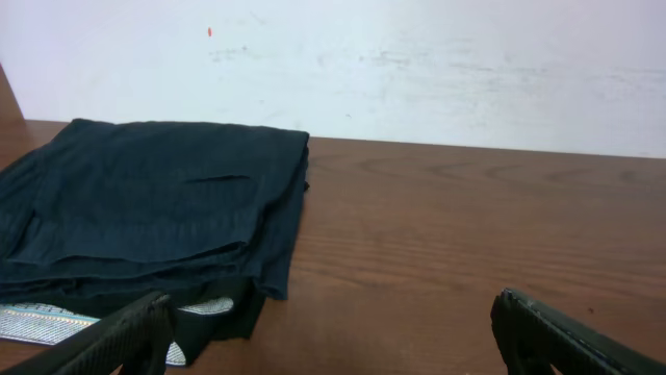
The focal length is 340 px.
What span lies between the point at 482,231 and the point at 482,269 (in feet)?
0.220

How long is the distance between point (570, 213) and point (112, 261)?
524 millimetres

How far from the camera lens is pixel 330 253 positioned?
35.3cm

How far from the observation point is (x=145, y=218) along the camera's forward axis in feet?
0.946

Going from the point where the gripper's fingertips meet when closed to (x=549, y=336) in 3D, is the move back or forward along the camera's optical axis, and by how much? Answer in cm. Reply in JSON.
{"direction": "back", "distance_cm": 2.3}

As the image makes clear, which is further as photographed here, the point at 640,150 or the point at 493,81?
the point at 640,150

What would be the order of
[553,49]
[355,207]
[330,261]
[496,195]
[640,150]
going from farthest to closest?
[640,150] > [553,49] > [496,195] > [355,207] > [330,261]

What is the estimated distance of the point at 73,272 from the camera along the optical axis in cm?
24.7

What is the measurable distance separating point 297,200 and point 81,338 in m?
0.303

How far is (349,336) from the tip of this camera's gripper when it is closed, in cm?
19.7

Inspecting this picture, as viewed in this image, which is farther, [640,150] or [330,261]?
[640,150]

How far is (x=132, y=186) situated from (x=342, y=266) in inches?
8.46

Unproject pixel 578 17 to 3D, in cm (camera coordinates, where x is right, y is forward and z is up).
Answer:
(36.9, 50.8, 25.9)

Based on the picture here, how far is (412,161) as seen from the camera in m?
0.549

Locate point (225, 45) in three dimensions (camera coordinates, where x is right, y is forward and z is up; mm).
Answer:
(-175, 534, 226)

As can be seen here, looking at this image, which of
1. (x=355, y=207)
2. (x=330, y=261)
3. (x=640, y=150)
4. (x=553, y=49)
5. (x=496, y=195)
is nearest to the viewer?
(x=330, y=261)

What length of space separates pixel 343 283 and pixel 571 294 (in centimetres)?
22.3

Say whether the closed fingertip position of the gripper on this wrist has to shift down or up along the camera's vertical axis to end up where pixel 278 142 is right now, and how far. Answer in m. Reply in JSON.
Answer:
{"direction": "up", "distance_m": 0.088}

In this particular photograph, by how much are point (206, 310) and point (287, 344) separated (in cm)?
6.7

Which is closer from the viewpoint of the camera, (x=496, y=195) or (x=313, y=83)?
(x=496, y=195)

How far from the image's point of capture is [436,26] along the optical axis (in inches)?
20.34

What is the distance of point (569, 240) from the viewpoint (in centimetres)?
40.2

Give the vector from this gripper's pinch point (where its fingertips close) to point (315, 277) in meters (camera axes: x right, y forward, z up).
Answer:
(-0.018, 0.228, -0.052)

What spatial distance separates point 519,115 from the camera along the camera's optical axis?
589mm

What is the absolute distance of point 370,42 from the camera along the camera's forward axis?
529mm

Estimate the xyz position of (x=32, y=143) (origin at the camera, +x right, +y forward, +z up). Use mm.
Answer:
(-476, 526, 70)

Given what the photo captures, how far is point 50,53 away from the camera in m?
0.542
